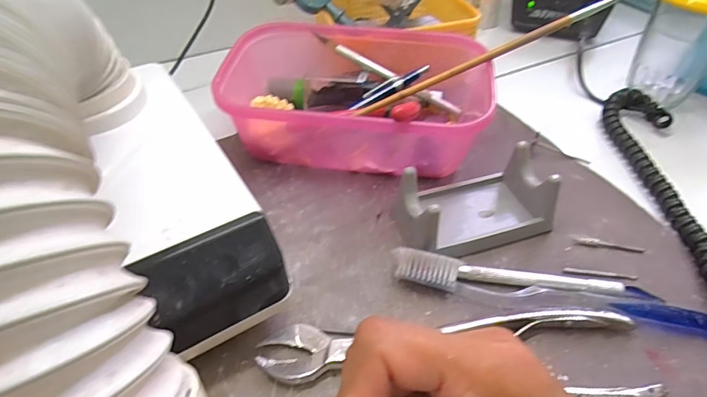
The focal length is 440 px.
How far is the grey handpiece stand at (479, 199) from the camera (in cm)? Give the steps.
Edge pixels: (395, 220), (560, 182)
Actual size ~ 11.2 cm
Size in pixels = sqrt((560 - 395)**2 + (220 - 182)**2) = 169 px
Depth = focal length * actual size / size in pixels = 440 * 11.2 / 169 = 29.2 cm
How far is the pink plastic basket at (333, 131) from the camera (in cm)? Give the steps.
Edge pixels: (211, 88), (496, 109)
Actual size ~ 22.6 cm
Size in pixels = sqrt((496 - 211)**2 + (109 - 88)**2) = 286 px
Depth = focal length * actual size / size in pixels = 440 * 22.6 / 286 = 34.8 cm
